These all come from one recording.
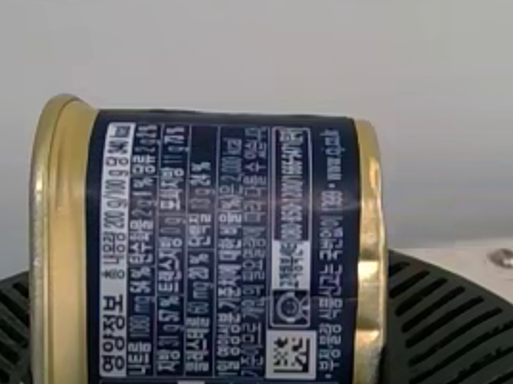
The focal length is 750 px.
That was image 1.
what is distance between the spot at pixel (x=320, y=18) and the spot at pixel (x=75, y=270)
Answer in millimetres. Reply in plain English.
Roughly 261mm in a straight line.
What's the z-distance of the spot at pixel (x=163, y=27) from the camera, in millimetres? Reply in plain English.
It's roughly 313mm from the lens.
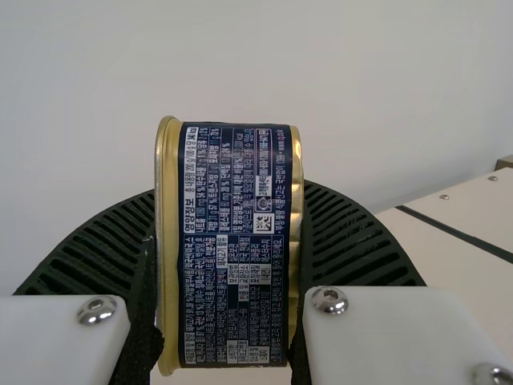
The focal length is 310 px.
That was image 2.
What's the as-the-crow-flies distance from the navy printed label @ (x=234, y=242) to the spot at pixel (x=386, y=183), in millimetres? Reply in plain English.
About 488mm.
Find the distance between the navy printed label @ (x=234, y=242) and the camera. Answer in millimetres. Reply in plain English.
The camera is 99mm from the navy printed label @ (x=234, y=242).
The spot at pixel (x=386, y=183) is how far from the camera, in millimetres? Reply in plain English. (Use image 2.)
It's 530mm away.
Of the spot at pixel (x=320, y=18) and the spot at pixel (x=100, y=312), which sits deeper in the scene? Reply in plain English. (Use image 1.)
The spot at pixel (x=320, y=18).
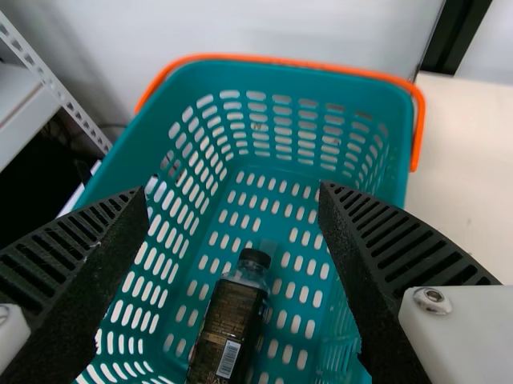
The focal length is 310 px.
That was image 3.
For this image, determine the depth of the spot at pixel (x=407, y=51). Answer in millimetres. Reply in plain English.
It's roughly 396mm from the lens.
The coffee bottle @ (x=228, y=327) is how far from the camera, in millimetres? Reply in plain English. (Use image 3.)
Looks like 333mm.
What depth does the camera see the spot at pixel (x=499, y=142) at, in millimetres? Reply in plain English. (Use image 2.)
It's about 613mm away.
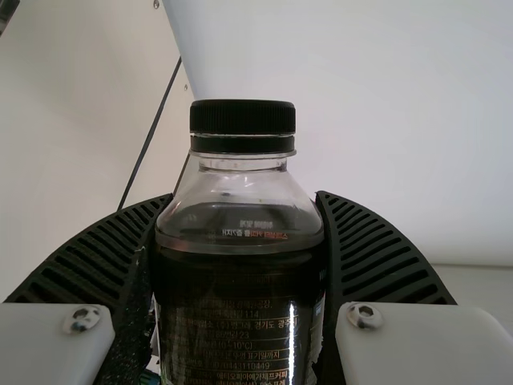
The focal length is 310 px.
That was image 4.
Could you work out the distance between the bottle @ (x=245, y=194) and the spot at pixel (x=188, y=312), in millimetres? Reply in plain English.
That's roughly 39mm.
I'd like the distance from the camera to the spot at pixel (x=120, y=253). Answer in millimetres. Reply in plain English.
Maybe 91mm.
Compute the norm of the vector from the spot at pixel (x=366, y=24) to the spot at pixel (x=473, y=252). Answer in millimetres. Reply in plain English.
About 1018mm.
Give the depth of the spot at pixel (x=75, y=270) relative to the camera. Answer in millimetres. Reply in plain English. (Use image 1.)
Maybe 97mm.
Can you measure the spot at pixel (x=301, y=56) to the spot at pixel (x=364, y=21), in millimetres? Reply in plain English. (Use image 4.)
It's about 136mm.
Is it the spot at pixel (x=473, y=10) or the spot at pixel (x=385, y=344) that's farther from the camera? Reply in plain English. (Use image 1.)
The spot at pixel (x=473, y=10) is farther.
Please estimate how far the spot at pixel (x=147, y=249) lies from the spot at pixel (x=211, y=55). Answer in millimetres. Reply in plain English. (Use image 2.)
Around 294mm, point to point.
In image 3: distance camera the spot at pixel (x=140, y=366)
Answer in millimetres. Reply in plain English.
Roughly 360mm from the viewpoint.
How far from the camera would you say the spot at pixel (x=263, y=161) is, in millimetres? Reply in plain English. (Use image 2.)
The spot at pixel (x=263, y=161) sits about 99mm away.
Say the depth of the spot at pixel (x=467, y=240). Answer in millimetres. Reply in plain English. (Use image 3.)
273mm, roughly.
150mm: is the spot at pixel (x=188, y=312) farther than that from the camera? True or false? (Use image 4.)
False
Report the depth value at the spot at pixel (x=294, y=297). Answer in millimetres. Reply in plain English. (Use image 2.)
About 102mm from the camera.
